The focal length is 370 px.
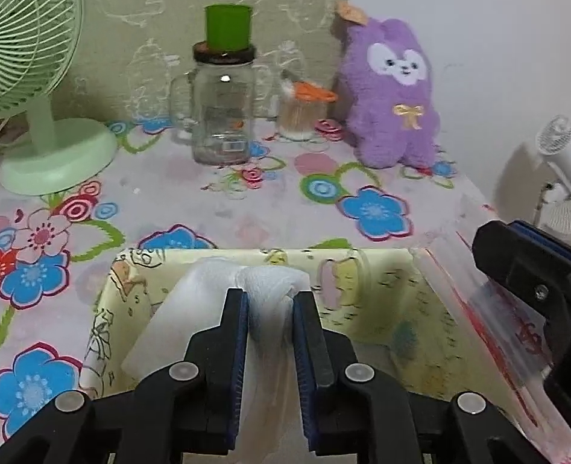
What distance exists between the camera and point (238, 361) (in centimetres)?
8.7

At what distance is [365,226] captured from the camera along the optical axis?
14.95 inches

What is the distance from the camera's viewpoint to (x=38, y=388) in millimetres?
208

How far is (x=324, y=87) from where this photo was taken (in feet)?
1.772

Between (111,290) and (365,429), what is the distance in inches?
5.70

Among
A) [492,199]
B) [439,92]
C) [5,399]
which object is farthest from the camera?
[492,199]

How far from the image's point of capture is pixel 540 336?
0.334ft

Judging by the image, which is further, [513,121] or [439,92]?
[513,121]

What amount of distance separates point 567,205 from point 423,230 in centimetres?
46.5

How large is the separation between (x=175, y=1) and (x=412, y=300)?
459mm

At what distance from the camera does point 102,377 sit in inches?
5.62

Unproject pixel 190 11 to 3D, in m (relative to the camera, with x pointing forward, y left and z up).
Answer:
(0.428, 0.127, 0.297)

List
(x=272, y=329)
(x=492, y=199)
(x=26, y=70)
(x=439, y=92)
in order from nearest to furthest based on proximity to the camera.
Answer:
(x=272, y=329)
(x=26, y=70)
(x=439, y=92)
(x=492, y=199)

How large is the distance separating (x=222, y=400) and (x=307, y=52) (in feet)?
1.711

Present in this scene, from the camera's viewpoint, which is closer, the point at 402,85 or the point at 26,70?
the point at 26,70

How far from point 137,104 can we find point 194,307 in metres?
0.454

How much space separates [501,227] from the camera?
0.370 feet

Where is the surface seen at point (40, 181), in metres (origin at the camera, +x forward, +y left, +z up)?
(0.362, 0.286, 0.054)

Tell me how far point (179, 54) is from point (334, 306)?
1.377 feet

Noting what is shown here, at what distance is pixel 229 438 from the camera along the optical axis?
0.069 meters

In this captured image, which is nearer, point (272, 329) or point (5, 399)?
point (272, 329)

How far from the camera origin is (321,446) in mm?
72

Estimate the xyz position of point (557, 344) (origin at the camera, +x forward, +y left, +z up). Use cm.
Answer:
(6.6, -6.3, -2.7)
